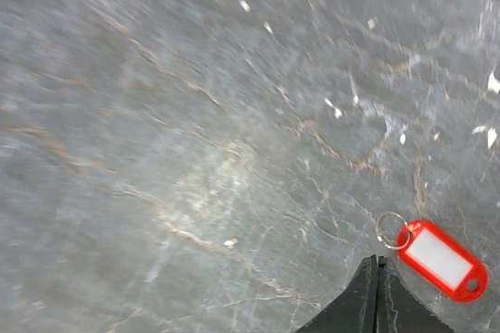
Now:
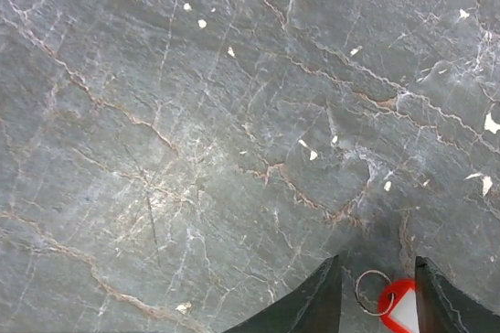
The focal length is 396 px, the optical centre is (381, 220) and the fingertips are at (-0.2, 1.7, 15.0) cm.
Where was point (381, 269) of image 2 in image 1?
[398, 211]
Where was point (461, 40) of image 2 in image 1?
[465, 9]
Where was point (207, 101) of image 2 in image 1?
[249, 69]
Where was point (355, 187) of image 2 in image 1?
[374, 140]
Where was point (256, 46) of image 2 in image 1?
[288, 22]
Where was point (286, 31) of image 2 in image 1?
[313, 8]
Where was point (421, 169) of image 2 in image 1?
[432, 124]
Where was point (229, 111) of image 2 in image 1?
[267, 77]
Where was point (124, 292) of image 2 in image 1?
[183, 229]
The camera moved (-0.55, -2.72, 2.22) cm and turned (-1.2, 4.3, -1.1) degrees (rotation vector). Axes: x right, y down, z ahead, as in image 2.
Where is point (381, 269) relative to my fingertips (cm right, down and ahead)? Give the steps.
Same point in image 1: (398, 211)
Lens distortion: small
Without the rotation = (398, 211) rotated by (1.2, -4.3, 1.1) degrees = (369, 203)
Disparity in y = 203 - 269 = -66 px
Pixels from centre = 203 - 220 = -17 px
Depth = (focal length * move down - pixels from centre * move ahead) / disparity = (396 * (-2.72) - (-17) * 2.22) / (-66) = (-1077.12 - (-37.74)) / (-66) = -1039.38 / (-66) = 15.7 cm
Right of the camera = (x - centre x) * depth / focal length = (381 - 381) * 15.7 / 396 = 0.0 cm
Down from the camera = (y - centre y) * depth / focal length = (269 - 220) * 15.7 / 396 = 1.9 cm
Offset = (right, down, depth) - fingertips = (0.0, 1.9, 15.7) - (-0.2, 1.7, 15.0) = (0.2, 0.2, 0.7) cm
Between the fingers? yes
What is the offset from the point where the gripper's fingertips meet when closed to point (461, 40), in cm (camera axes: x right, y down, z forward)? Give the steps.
Same point in image 1: (465, 9)
Lens distortion: small
Without the rotation = (465, 9) rotated by (1.2, -4.3, 1.1) degrees = (439, 3)
Disparity in y = 3 - 40 = -37 px
Pixels from centre = 3 - 220 = -217 px
Depth = (focal length * move down - pixels from centre * move ahead) / disparity = (396 * (-2.72) - (-217) * 2.22) / (-37) = (-1077.12 - (-481.74)) / (-37) = -595.38 / (-37) = 16.1 cm
Right of the camera = (x - centre x) * depth / focal length = (461 - 381) * 16.1 / 396 = 3.3 cm
Down from the camera = (y - centre y) * depth / focal length = (40 - 220) * 16.1 / 396 = -7.3 cm
Offset = (right, down, depth) - fingertips = (3.3, -7.3, 16.1) - (-0.2, 1.7, 15.0) = (3.5, -9.0, 1.1) cm
Between the fingers? no
